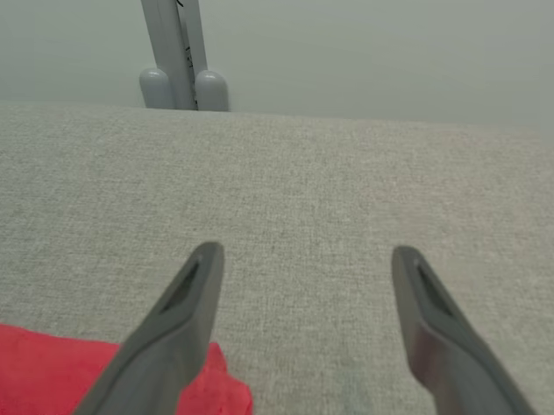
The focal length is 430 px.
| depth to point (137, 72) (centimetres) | 56.1 |
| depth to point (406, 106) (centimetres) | 54.5 |
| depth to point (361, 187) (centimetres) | 21.8 |
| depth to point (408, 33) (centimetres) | 48.1 |
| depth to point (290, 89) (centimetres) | 55.3 |
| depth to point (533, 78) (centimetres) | 49.4 |
